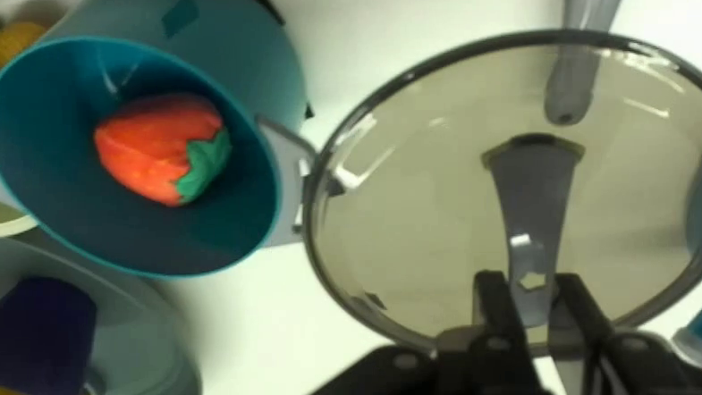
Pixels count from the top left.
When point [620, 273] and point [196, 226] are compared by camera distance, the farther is point [196, 226].
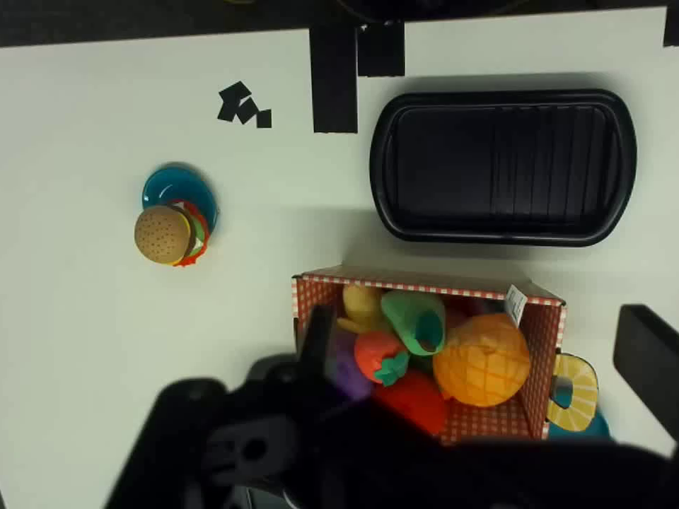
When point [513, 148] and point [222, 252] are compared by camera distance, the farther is point [222, 252].
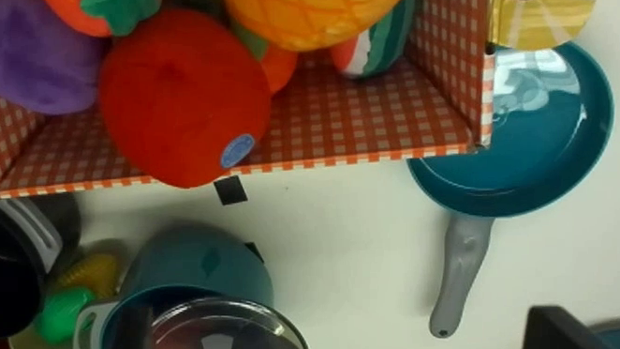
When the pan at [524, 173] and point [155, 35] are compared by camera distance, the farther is the pan at [524, 173].
